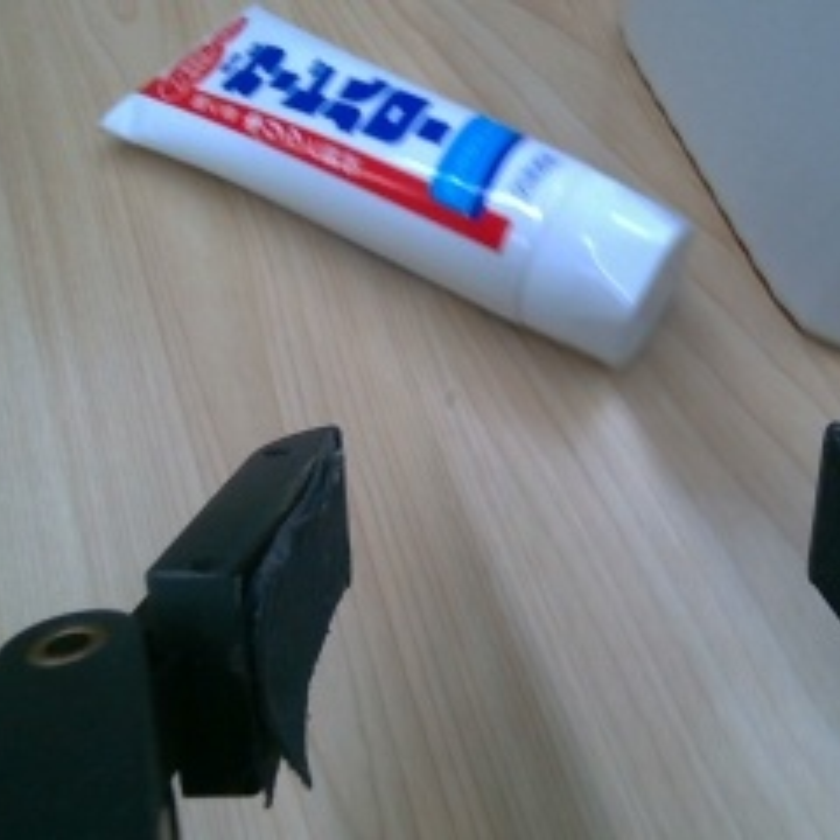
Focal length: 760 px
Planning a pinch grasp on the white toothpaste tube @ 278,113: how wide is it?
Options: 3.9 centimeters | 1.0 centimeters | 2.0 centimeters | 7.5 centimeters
3.9 centimeters
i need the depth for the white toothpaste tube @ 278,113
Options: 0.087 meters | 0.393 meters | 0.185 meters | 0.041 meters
0.185 meters
